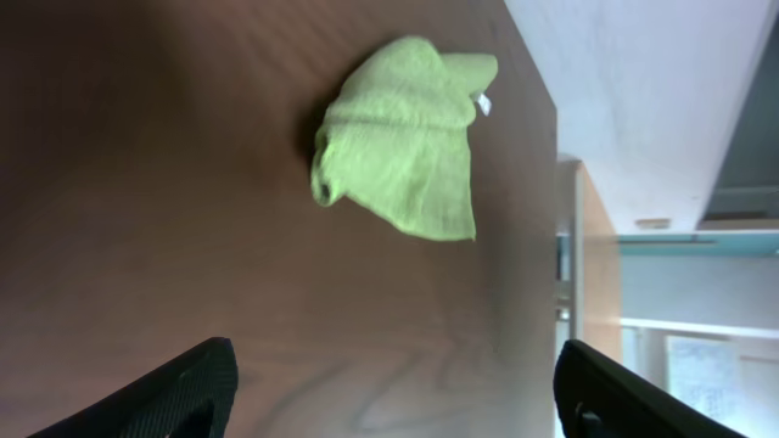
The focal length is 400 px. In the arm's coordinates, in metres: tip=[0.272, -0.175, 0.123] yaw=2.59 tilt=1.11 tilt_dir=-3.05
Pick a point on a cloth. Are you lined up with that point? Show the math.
Cloth: at (393, 152)
Spot straight below the gripper: (119, 314)
Offset right in the image: about 0.166 m
Offset up in the image: about 0.108 m
Image right, in the arm's axes = (cos(yaw), sin(yaw)) = (cos(2.59), sin(2.59)) = (-0.852, 0.524)
Image up, in the arm's axes = (-sin(yaw), cos(yaw)) = (-0.524, -0.852)
Move = offset right * image right + offset up * image up = 0.166 * (-0.852, 0.524) + 0.108 * (-0.524, -0.852) = (-0.198, -0.005) m
New position = tip + move = (0.272, -0.175) + (-0.198, -0.005) = (0.074, -0.180) m
Distance to move = sqrt((-0.198)^2 + (-0.005)^2) = 0.198 m
Lined up (within 0.02 m)? 0.198 >= 0.02, so no
